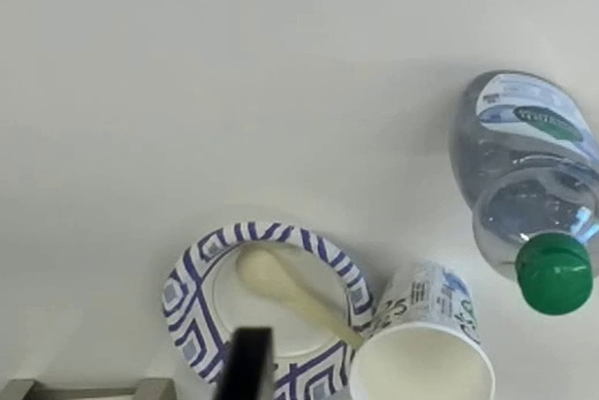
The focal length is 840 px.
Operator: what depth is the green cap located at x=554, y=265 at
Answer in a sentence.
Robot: The green cap located at x=554, y=265 appears at a camera distance of 361 mm.
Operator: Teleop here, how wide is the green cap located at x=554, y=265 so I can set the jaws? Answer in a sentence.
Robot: The green cap located at x=554, y=265 measures 31 mm across.
